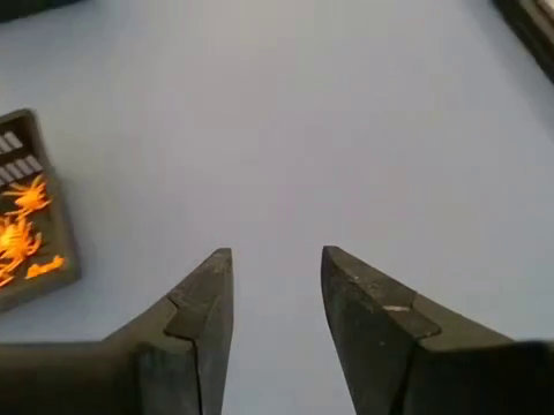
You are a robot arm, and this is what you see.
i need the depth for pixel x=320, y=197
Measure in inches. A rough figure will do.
10 in
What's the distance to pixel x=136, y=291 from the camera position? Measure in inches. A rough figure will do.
9 in
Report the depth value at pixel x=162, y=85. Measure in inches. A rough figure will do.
11 in
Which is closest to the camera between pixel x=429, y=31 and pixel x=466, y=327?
pixel x=466, y=327
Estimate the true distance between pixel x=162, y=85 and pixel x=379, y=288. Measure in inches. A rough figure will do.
10 in
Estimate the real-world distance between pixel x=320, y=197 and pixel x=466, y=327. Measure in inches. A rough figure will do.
8 in
